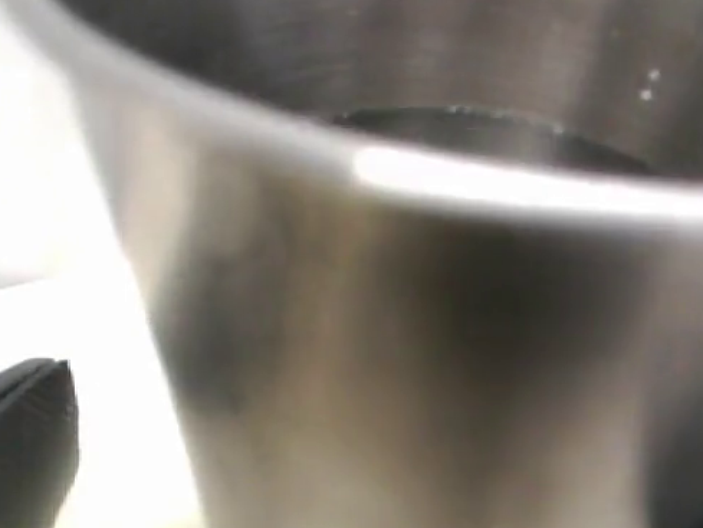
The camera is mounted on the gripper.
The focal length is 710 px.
- the surface at 84,177 distance to camera: 9.4 in.
- the surface at 29,320 distance to camera: 8.9 in.
- the surface at 138,403 distance to camera: 8.0 in.
- the surface at 131,433 distance to camera: 7.7 in.
- the surface at 95,249 distance to camera: 10.0 in.
- the surface at 89,294 distance to camera: 9.3 in.
- the surface at 61,235 z-depth: 9.8 in.
- distance between the surface at 84,177 and the surface at 131,433: 3.6 in.
